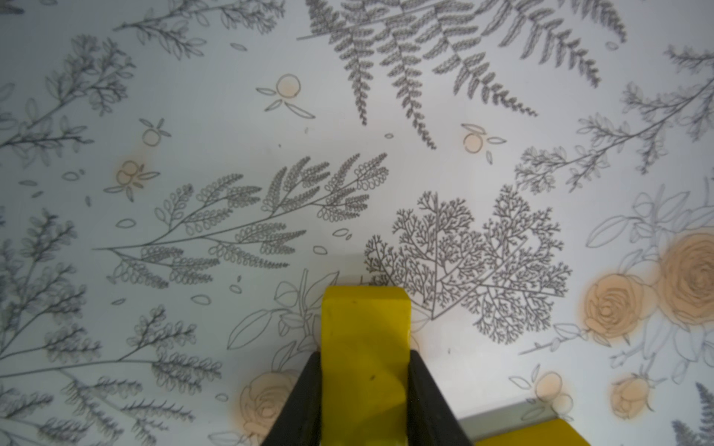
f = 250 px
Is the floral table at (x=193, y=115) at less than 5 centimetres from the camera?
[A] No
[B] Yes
A
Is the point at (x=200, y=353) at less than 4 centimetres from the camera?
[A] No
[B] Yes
A
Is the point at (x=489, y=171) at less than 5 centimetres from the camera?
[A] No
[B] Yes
A
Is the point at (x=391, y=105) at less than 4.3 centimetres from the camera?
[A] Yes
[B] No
B
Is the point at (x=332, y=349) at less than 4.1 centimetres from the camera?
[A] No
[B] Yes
A
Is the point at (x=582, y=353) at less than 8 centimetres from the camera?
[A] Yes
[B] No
B
